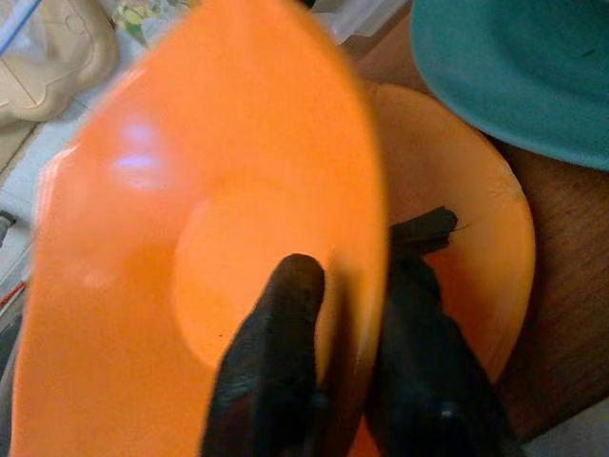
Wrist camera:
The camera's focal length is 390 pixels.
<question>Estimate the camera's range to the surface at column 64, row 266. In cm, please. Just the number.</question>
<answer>20.1</answer>
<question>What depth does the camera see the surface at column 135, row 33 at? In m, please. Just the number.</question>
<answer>0.399</answer>
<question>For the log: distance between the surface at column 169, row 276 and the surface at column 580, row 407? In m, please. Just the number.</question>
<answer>0.178</answer>
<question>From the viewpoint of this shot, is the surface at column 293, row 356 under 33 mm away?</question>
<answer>No.</answer>
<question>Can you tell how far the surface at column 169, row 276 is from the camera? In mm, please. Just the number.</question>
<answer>203</answer>
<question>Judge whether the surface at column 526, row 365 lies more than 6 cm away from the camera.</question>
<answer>Yes.</answer>
